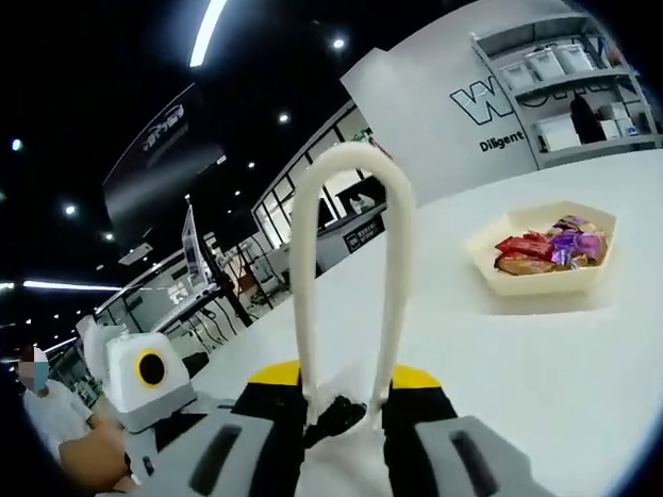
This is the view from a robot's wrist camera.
* **depth reading for the point at (477, 404):** 9 centimetres
* **the point at (294, 163) depth (from camera):** 464 centimetres
* **spatial distance the point at (386, 105) to the point at (477, 404):** 278 centimetres
* **farther item, the point at (489, 341) vs the point at (434, 292):** the point at (434, 292)
* **the point at (151, 290)/the point at (430, 284) farther from lens:** the point at (151, 290)
* **the point at (386, 105) depth:** 217 centimetres
